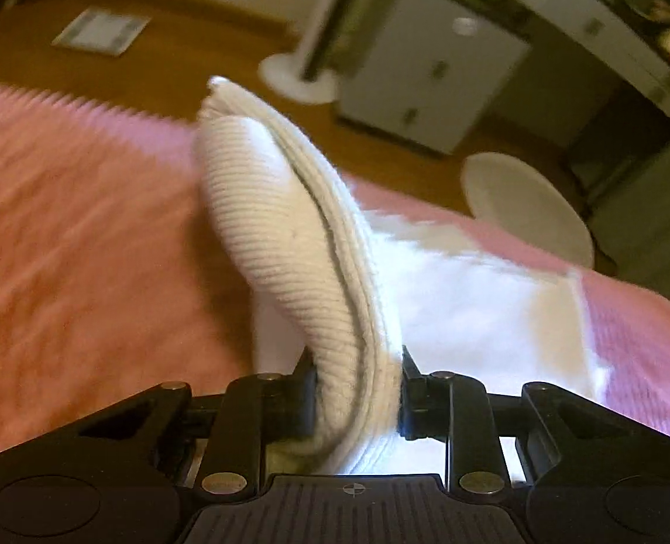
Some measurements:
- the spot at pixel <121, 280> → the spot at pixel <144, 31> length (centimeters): 138.9
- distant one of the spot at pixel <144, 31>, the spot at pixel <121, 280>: spot at pixel <144, 31>
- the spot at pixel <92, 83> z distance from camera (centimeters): 103.8
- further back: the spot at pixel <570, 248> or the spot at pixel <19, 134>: spot at pixel <570, 248>
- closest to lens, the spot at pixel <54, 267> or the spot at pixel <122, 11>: spot at pixel <54, 267>
